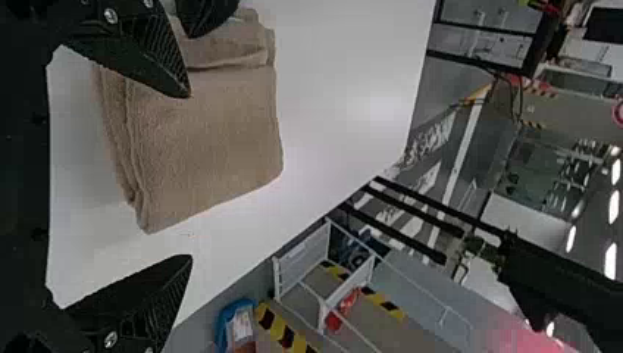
The towel at pixel (206, 140) — depth? A rough figure will do. Answer: 0.3 m.
From the camera, how far is point (121, 171)? A rough figure will do. Answer: 0.3 m.
does point (354, 318) exceed 3.4 m in distance from the camera Answer: No.
Out of point (467, 111) and point (460, 327), which one is the farther away? Answer: Point (467, 111).
Find the distance between point (554, 191) and the towel at pixel (206, 140). A rough figure will do. Answer: 9.5 m.
Compute the norm of the vector from point (303, 190) to point (121, 171). A rough figure will do. Answer: 0.3 m.
Checking: how far is point (554, 191) from my camera right now? A rough figure will do. Answer: 7.7 m.
how far apart point (91, 216) and point (354, 318)
A rough figure will do. Answer: 2.1 m.
